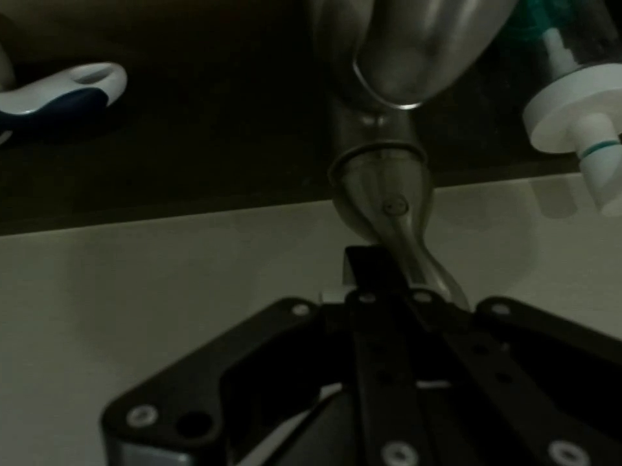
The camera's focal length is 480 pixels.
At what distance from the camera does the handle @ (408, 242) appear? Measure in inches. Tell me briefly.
8.2 inches.
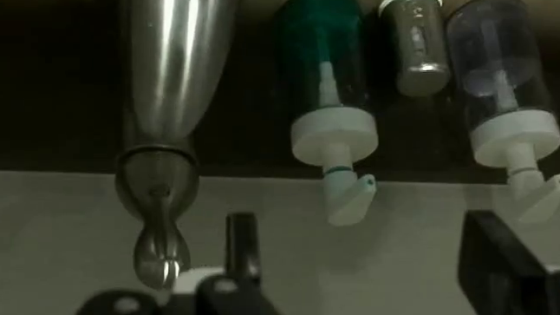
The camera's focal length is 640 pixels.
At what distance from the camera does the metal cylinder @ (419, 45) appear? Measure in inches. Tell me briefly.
18.0 inches.
